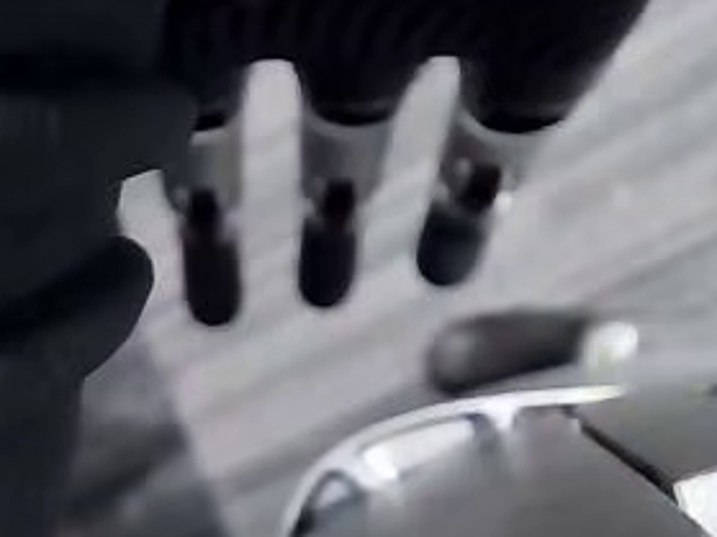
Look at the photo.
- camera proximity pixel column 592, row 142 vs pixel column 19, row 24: pixel column 19, row 24
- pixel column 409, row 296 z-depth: 23 inches
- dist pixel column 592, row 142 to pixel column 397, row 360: 8 inches
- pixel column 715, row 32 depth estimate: 22 inches
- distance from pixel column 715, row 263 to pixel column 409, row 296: 8 inches
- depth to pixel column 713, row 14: 23 inches
